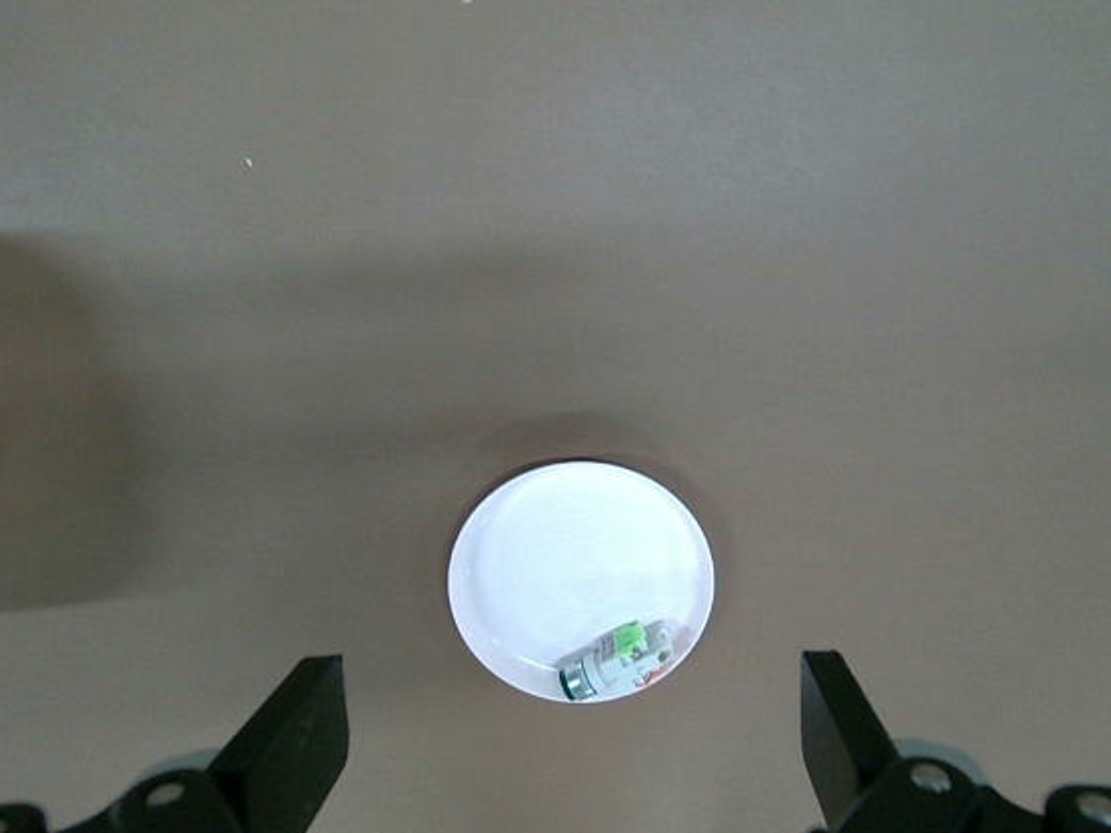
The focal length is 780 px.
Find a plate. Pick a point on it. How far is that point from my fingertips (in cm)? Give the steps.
Where the fingertips would meet: at (572, 668), depth ≈ 16.4 cm
Plate: at (582, 548), depth ≈ 54.6 cm
Ahead = object depth - fingertip depth = 54.6 - 16.4 = 38.2 cm
Right of the fingertips ≈ -1.8 cm
Down from the fingertips ≈ 5.4 cm
Distance = √(ahead² + right² + down²) = √(38.2² + (-1.8)² + 5.4²) = 38.6 cm
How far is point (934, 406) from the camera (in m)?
0.534
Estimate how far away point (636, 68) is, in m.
0.475
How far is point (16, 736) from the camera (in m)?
0.570
